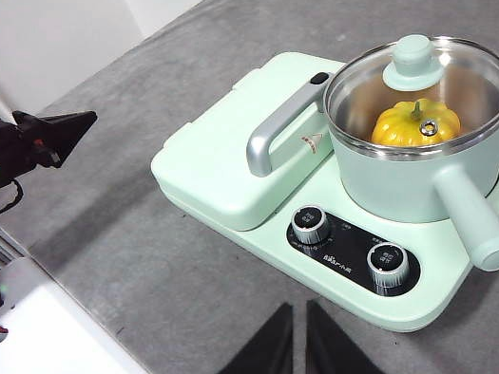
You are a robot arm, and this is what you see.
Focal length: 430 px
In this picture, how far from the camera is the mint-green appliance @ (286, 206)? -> 0.438 m.
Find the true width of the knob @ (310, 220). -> 0.031 m.
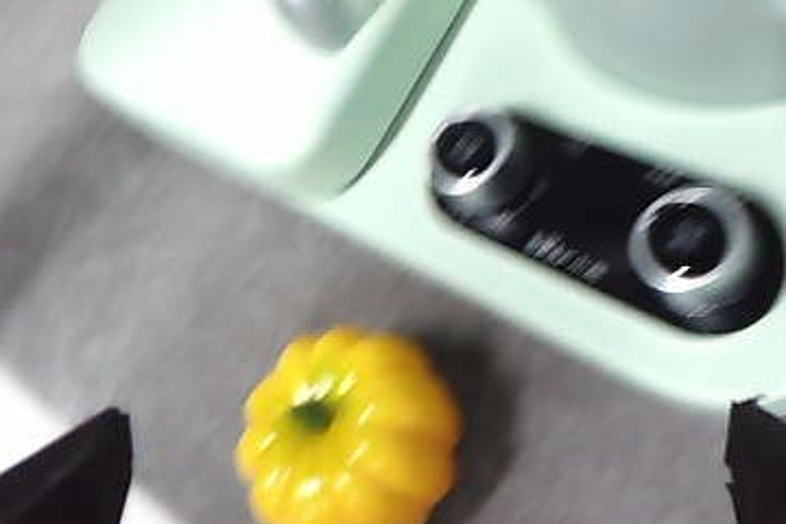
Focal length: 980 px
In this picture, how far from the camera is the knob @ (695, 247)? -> 0.289 m.
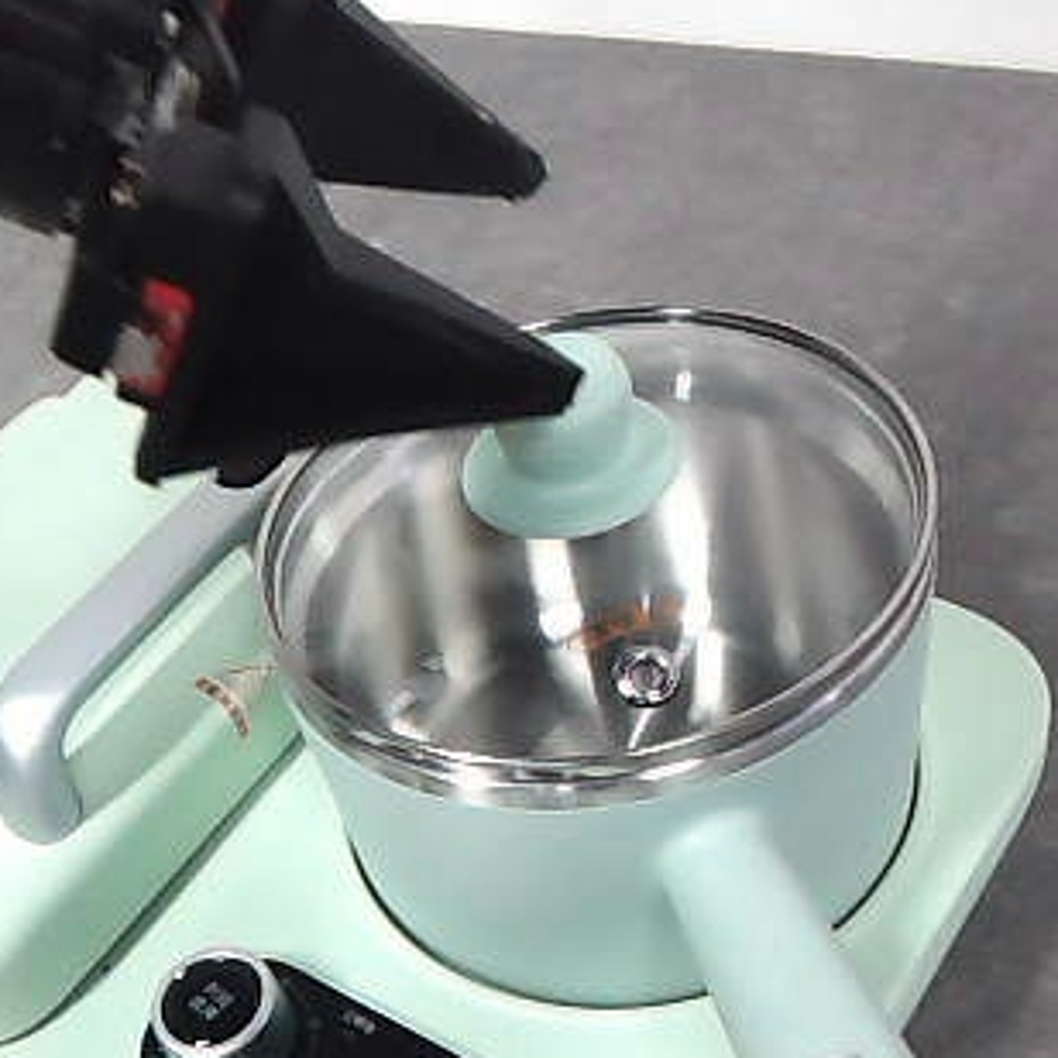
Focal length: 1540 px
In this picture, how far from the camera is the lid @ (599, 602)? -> 0.357 m.
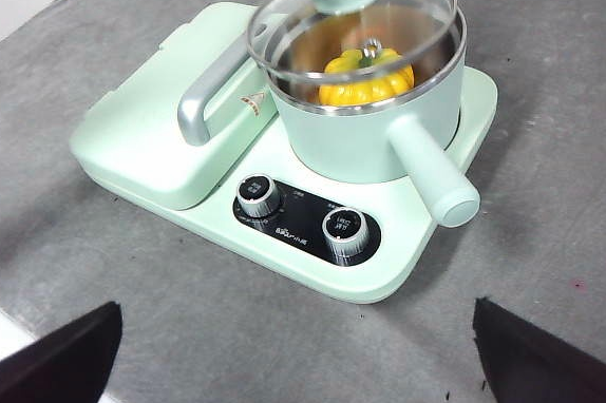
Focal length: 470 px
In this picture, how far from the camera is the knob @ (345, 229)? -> 0.350 m.
